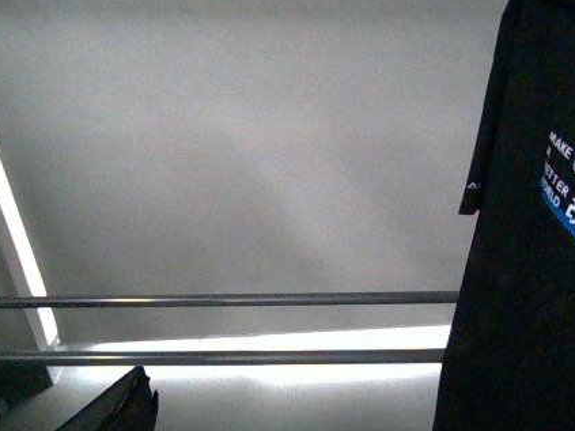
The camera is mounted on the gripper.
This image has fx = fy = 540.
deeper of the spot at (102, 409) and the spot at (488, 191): spot at (488, 191)
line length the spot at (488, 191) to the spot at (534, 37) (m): 0.185
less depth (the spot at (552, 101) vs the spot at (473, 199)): spot at (552, 101)
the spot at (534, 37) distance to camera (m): 0.608
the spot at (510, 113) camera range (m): 0.641
